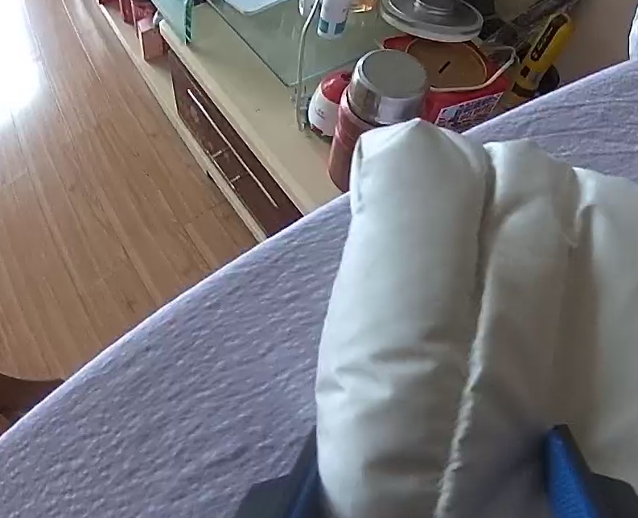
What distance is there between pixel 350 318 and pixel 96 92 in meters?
1.369

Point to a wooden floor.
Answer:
[1, 117]

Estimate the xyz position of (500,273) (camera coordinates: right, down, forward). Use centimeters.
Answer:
(4.1, 0.3, 10.8)

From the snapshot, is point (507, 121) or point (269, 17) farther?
point (269, 17)

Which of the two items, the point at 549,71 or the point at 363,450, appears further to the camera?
the point at 549,71

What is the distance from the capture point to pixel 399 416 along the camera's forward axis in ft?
0.312

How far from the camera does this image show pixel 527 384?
0.327 feet

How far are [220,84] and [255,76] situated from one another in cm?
5.1

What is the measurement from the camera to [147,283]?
97.6cm

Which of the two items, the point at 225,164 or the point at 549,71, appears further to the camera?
the point at 225,164

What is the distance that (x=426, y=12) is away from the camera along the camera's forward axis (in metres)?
0.587

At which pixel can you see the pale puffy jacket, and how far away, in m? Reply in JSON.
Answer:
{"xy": [606, 357], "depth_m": 0.106}

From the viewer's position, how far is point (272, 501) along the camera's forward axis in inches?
3.41

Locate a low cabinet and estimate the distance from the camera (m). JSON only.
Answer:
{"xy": [219, 117], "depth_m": 0.708}

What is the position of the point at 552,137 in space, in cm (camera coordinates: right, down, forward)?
(9.4, -5.3, 18.5)

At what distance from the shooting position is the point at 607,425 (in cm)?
10.0

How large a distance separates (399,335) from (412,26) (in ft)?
1.874

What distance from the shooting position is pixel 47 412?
0.124m

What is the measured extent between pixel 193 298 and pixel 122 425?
0.042m

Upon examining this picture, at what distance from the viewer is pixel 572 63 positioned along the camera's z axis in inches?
23.76

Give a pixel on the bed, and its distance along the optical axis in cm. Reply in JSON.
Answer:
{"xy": [163, 438], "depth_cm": 12.4}
